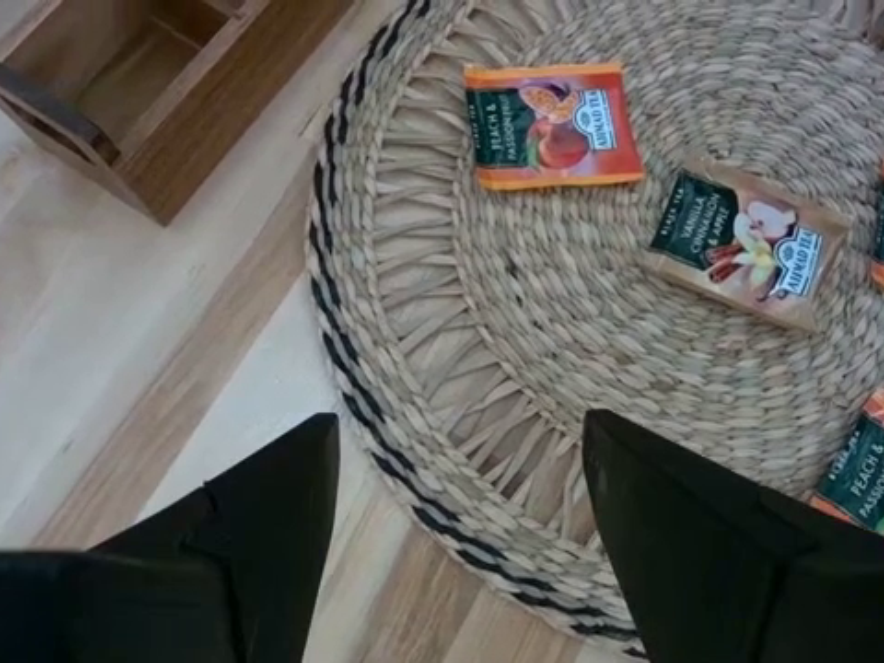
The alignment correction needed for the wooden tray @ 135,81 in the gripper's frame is 14 cm to the left and 7 cm up.
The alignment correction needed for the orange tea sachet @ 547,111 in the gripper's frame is 5 cm to the right and 6 cm up.
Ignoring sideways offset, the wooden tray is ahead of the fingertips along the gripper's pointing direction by 20 cm.
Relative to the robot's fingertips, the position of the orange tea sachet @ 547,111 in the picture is higher.
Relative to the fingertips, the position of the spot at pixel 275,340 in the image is higher.
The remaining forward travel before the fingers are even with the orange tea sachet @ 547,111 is 19 cm.
